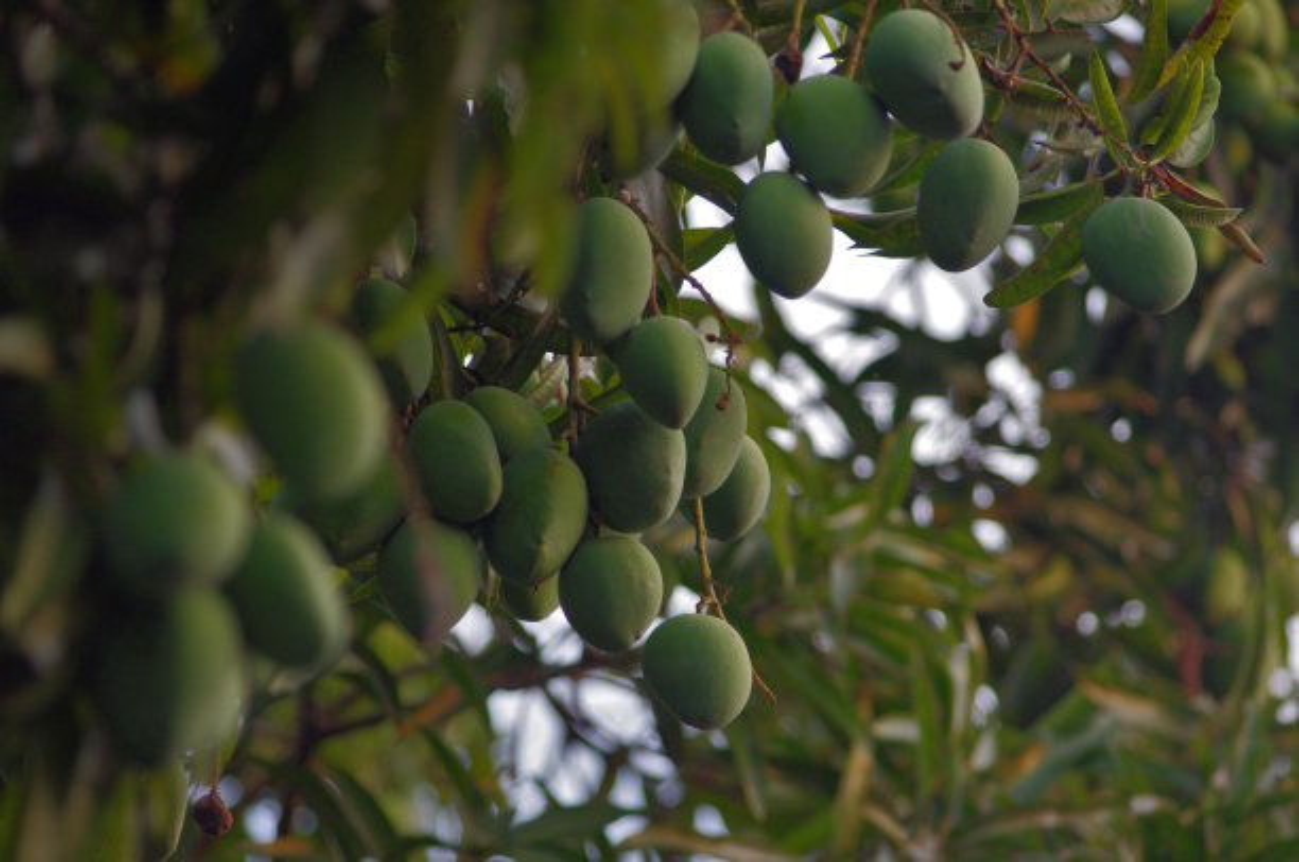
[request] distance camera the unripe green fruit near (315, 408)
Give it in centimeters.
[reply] Approx. 115.0 centimeters.
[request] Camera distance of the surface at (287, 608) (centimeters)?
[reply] Approx. 120.6 centimeters.
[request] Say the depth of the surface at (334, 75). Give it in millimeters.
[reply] Approx. 1205 millimeters.
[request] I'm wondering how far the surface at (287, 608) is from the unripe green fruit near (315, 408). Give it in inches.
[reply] Approx. 4.6 inches.
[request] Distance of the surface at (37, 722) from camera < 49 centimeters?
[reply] Nope.
